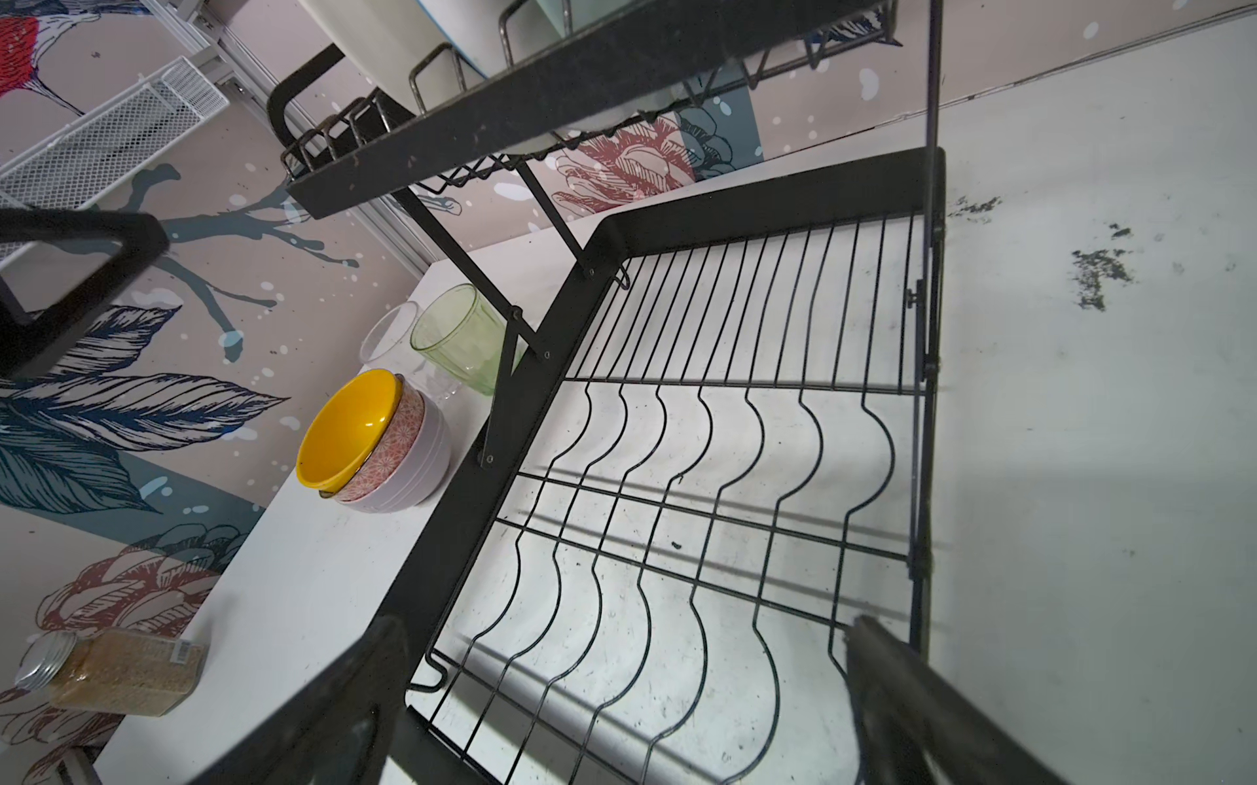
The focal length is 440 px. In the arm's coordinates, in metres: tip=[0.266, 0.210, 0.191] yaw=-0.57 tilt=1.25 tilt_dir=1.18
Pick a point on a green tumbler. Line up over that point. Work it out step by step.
Green tumbler: at (456, 333)
Spot straight below the gripper: (793, 734)
Error right in the picture ~ -0.215 m
Error up in the picture ~ 0.286 m
Picture right, in the arm's axes = (cos(yaw), sin(yaw)) = (cos(-0.57), sin(-0.57)) = (0.842, -0.540)
Picture up, in the arm's axes = (-sin(yaw), cos(yaw)) = (0.540, 0.842)
Move = error right * picture right + error up * picture up = -0.215 * (0.842, -0.540) + 0.286 * (0.540, 0.842) = (-0.027, 0.357) m
New position = tip + move = (0.266, 0.210) + (-0.027, 0.357) = (0.239, 0.567) m
Distance to move = sqrt((-0.027)**2 + 0.357**2) = 0.358 m
Lined up before the move (within 0.02 m)? 0.358 >= 0.02, so no
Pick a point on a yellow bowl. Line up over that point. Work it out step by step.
Yellow bowl: at (353, 434)
Spot straight below the gripper: (793, 734)
Error right in the picture ~ -0.323 m
Error up in the picture ~ 0.218 m
Picture right, in the arm's axes = (cos(yaw), sin(yaw)) = (cos(-0.57), sin(-0.57)) = (0.842, -0.540)
Picture up, in the arm's axes = (-sin(yaw), cos(yaw)) = (0.540, 0.842)
Move = error right * picture right + error up * picture up = -0.323 * (0.842, -0.540) + 0.218 * (0.540, 0.842) = (-0.154, 0.358) m
New position = tip + move = (0.266, 0.210) + (-0.154, 0.358) = (0.112, 0.568) m
Distance to move = sqrt((-0.154)**2 + 0.358**2) = 0.390 m
Lined up before the move (within 0.02 m)? 0.390 >= 0.02, so no
